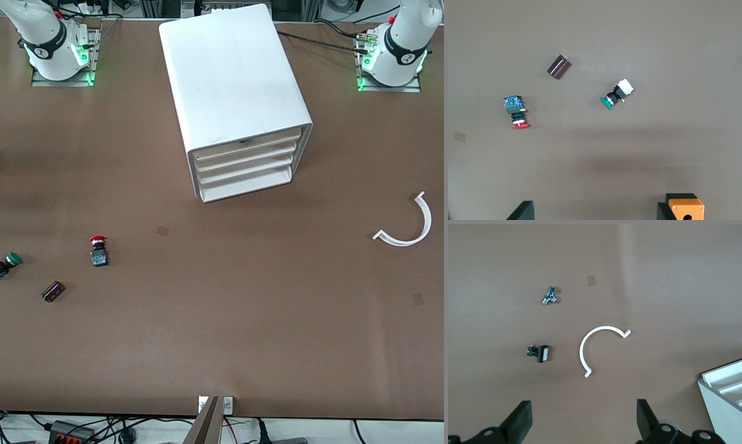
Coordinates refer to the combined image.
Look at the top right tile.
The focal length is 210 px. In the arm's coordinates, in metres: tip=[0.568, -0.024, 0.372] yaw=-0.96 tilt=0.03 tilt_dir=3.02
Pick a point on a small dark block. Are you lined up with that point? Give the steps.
Small dark block: at (559, 66)
Going straight down, the gripper lands at: (608, 134)
Gap right in the picture ≈ -0.111 m
Gap up in the picture ≈ 0.164 m
Picture right, in the arm's axes = (cos(yaw), sin(yaw)) = (cos(-0.96), sin(-0.96)) = (0.574, -0.819)
Picture up, in the arm's axes = (-sin(yaw), cos(yaw)) = (0.819, 0.574)
Move = gap right · picture right + gap up · picture up = -0.111 · (0.574, -0.819) + 0.164 · (0.819, 0.574) = (0.071, 0.185) m
Target = tip + move = (0.568, -0.024) + (0.071, 0.185) = (0.639, 0.161) m
Distance to move = √(0.071² + 0.185²) = 0.198 m
Lined up (within 0.02 m)? 0.198 ≥ 0.02, so no
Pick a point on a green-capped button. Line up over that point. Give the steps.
Green-capped button: at (617, 93)
Going straight down, the gripper lands at: (608, 134)
Gap right in the picture ≈ 0.022 m
Gap up in the picture ≈ 0.099 m
Picture right, in the arm's axes = (cos(yaw), sin(yaw)) = (cos(-0.96), sin(-0.96)) = (0.574, -0.819)
Picture up, in the arm's axes = (-sin(yaw), cos(yaw)) = (0.819, 0.574)
Move = gap right · picture right + gap up · picture up = 0.022 · (0.574, -0.819) + 0.099 · (0.819, 0.574) = (0.094, 0.039) m
Target = tip + move = (0.568, -0.024) + (0.094, 0.039) = (0.662, 0.015) m
Distance to move = √(0.094² + 0.039²) = 0.102 m
Lined up to begin with (within 0.02 m)? 0.102 ≥ 0.02, so no
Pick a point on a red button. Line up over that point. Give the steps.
Red button: at (518, 113)
Going straight down, the gripper lands at: (608, 134)
Gap right in the picture ≈ -0.218 m
Gap up in the picture ≈ 0.054 m
Picture right, in the arm's axes = (cos(yaw), sin(yaw)) = (cos(-0.96), sin(-0.96)) = (0.574, -0.819)
Picture up, in the arm's axes = (-sin(yaw), cos(yaw)) = (0.819, 0.574)
Move = gap right · picture right + gap up · picture up = -0.218 · (0.574, -0.819) + 0.054 · (0.819, 0.574) = (-0.081, 0.210) m
Target = tip + move = (0.568, -0.024) + (-0.081, 0.210) = (0.487, 0.186) m
Distance to move = √((-0.081)² + 0.210²) = 0.225 m
Lined up to begin with (within 0.02 m)? 0.225 ≥ 0.02, so no
